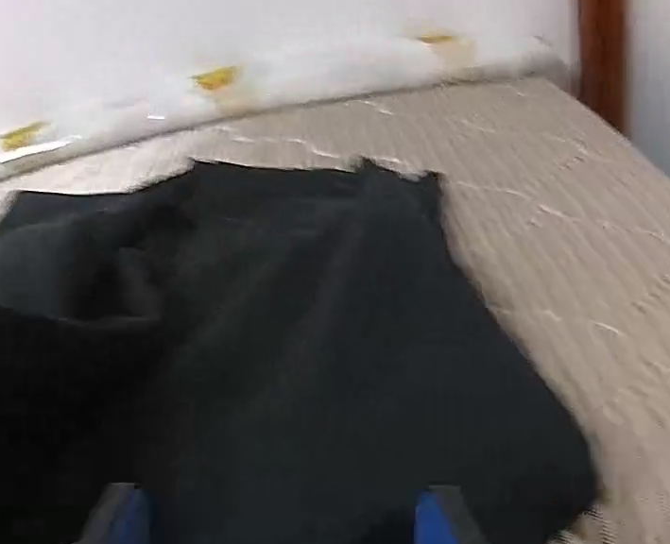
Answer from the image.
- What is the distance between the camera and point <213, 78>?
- 62.3 centimetres.
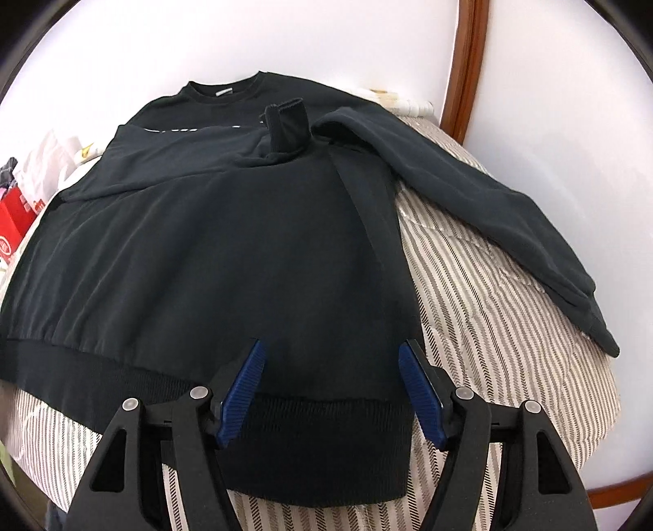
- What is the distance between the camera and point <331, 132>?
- 26.7 centimetres.
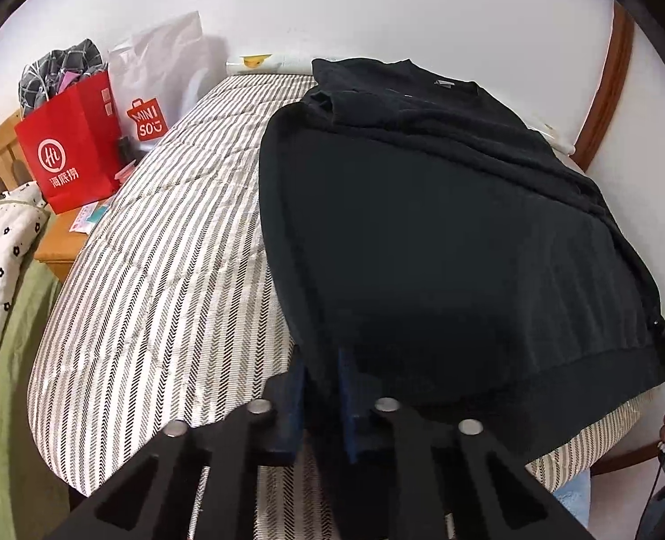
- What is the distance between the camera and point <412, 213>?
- 17.7 centimetres.
